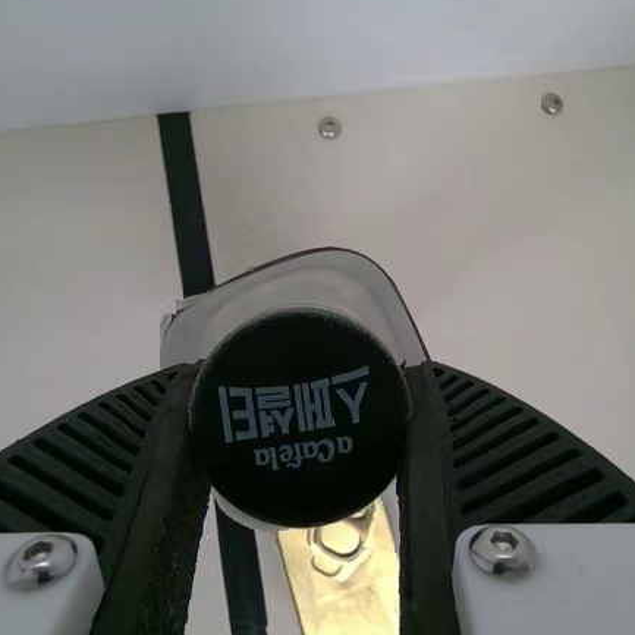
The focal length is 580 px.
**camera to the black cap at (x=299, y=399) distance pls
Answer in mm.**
~95 millimetres

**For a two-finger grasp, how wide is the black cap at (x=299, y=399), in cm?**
~3.6 centimetres

